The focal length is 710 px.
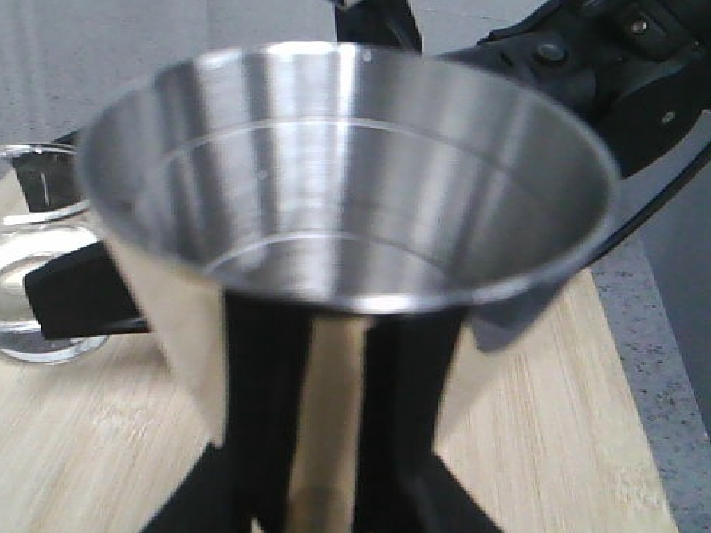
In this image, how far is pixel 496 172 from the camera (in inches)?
4.31

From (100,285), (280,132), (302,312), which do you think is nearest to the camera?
(302,312)

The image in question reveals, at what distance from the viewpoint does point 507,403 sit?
251 mm

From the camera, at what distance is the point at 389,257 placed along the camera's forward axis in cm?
12.3

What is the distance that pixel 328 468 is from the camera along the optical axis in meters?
0.078

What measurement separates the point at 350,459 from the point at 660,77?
241 mm

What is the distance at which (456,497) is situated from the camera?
0.285 feet

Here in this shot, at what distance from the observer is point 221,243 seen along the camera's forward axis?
11.4cm

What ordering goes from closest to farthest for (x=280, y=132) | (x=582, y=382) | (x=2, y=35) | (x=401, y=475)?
(x=401, y=475) < (x=280, y=132) < (x=582, y=382) < (x=2, y=35)

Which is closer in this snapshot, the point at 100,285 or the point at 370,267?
the point at 370,267

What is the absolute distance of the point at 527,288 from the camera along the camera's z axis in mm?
70

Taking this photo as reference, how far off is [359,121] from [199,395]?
53 mm

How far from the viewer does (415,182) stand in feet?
0.385

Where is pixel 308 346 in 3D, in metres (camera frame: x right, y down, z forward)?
(-0.004, 0.007, 0.064)

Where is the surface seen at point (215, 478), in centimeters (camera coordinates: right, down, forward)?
(-1.7, 2.6, 8.7)

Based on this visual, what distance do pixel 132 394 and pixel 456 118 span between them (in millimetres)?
166

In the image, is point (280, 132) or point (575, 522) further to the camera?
point (575, 522)

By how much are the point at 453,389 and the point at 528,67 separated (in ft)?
0.730

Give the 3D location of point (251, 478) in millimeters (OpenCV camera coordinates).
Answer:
(-12, 25, 83)

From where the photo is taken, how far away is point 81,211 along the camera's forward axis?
0.243 meters

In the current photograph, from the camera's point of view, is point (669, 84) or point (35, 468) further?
point (669, 84)

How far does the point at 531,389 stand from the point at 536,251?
0.548 feet

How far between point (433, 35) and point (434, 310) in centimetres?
64.7
